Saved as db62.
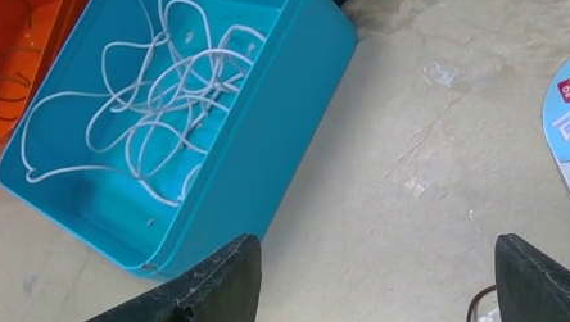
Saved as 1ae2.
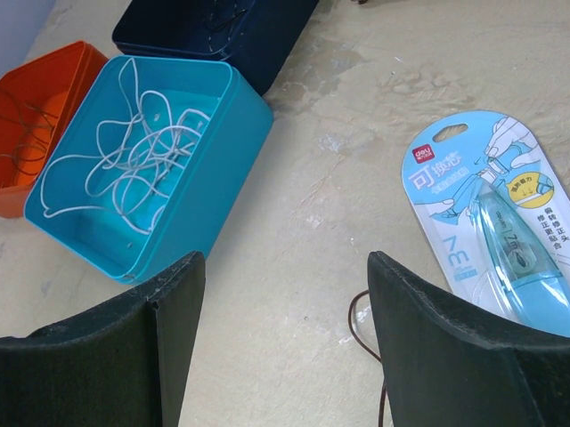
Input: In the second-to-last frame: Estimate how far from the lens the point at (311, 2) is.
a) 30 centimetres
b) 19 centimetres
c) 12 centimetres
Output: a
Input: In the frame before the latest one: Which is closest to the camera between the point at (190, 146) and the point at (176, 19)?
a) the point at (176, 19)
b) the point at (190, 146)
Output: b
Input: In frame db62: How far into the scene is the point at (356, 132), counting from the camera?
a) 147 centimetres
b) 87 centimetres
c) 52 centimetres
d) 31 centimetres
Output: d
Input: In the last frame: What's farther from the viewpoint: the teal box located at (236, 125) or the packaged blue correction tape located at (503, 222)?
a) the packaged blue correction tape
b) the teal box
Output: b
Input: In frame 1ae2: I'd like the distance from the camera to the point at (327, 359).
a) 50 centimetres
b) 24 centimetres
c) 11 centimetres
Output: b
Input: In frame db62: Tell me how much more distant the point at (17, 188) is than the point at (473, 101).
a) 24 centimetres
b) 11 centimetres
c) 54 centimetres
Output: b
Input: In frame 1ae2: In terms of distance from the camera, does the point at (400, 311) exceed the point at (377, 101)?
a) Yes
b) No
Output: b
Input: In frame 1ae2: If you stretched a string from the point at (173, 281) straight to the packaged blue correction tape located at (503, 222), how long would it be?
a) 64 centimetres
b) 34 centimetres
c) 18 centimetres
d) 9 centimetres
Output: c
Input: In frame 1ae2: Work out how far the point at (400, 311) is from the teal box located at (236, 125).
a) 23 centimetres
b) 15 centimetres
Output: a
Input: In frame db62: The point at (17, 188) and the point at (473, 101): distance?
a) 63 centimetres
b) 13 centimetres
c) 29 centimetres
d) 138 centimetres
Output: c
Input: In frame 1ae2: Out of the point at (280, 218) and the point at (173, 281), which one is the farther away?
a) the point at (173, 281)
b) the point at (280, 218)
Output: b
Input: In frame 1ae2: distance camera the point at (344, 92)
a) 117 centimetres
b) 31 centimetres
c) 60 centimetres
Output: b
